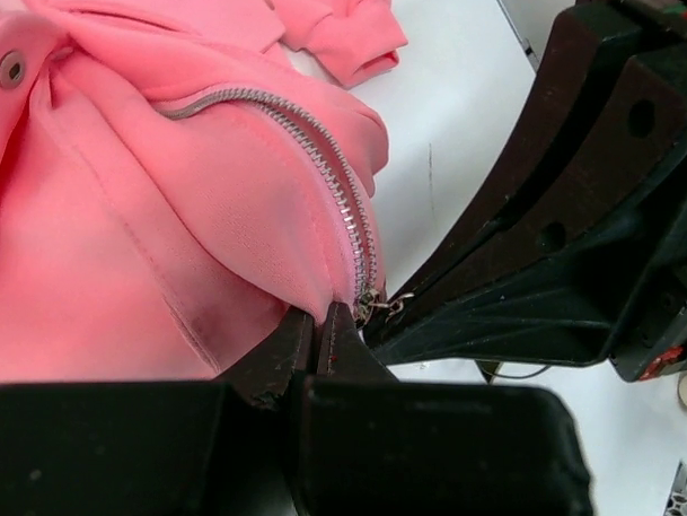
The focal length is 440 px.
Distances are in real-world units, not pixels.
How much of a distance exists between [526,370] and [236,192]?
428 mm

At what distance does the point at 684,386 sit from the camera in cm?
64.2

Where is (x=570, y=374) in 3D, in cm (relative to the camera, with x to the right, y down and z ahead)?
(26.2, 13.4, 50.9)

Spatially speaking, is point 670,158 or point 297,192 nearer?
point 670,158

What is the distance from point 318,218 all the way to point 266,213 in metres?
0.016

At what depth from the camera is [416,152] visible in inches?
16.28

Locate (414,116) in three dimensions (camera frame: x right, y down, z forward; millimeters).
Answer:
(67, -132, 416)

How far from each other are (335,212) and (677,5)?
0.315 ft

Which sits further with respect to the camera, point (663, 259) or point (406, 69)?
point (406, 69)

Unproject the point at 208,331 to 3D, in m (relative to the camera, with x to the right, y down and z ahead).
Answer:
(-0.042, 0.023, 0.138)

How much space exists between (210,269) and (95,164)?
54 millimetres

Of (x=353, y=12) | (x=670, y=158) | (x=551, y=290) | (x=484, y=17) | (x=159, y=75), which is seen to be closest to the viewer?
(x=670, y=158)

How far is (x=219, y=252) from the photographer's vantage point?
130mm

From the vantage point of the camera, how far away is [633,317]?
133mm

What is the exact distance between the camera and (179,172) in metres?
0.136

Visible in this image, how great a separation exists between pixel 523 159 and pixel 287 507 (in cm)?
10.5

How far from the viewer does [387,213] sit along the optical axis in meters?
0.387

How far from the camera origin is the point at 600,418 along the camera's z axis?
0.534 m

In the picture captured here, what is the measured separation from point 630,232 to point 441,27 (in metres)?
0.408

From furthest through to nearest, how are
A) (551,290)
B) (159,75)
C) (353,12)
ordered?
(353,12) → (159,75) → (551,290)

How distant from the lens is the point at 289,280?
127 mm

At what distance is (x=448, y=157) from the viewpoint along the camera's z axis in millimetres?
436

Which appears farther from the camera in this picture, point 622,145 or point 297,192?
point 297,192
